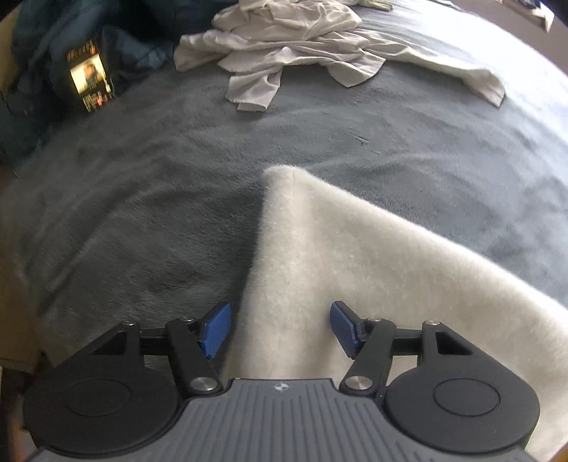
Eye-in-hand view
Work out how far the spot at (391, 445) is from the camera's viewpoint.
3.8 centimetres.
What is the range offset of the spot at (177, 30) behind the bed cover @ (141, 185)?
Depth difference is 12.4 centimetres.
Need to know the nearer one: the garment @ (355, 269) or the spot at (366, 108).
The garment @ (355, 269), I think.
